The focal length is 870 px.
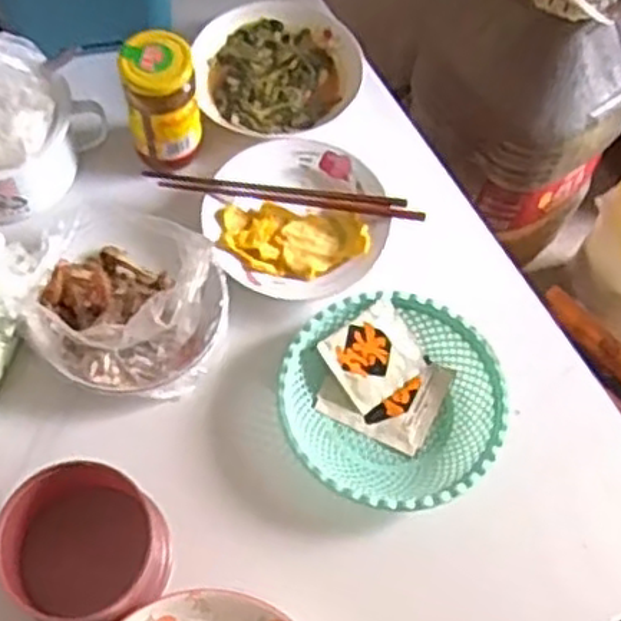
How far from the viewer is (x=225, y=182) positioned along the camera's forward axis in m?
0.810

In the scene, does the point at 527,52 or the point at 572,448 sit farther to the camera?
the point at 527,52

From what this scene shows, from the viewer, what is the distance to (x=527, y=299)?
2.696ft

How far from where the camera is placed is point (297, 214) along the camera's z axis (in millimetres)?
813

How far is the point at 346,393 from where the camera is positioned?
0.741 m

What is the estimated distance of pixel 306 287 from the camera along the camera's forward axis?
77.3 cm

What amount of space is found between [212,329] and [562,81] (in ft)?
1.664

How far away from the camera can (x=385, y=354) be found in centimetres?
74.6

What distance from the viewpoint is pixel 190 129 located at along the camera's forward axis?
0.804 m

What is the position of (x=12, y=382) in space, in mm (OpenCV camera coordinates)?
(-265, 63, 755)

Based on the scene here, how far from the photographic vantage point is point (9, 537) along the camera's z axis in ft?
2.062

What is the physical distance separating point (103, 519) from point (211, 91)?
0.429 m

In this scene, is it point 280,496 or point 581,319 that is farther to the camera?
point 581,319

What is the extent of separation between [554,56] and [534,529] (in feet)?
1.714

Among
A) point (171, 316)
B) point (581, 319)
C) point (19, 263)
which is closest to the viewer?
point (171, 316)

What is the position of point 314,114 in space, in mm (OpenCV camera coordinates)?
(4, -194, 870)

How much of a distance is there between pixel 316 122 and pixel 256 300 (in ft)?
0.683

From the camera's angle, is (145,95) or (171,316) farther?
(145,95)

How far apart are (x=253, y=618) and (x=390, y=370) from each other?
236 millimetres

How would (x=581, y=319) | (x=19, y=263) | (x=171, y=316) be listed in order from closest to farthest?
(x=171, y=316), (x=19, y=263), (x=581, y=319)

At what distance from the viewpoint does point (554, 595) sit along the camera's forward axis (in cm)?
70.8

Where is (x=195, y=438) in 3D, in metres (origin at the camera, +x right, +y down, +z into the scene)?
(-0.099, 0.110, 0.741)

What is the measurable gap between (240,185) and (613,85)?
0.465 metres
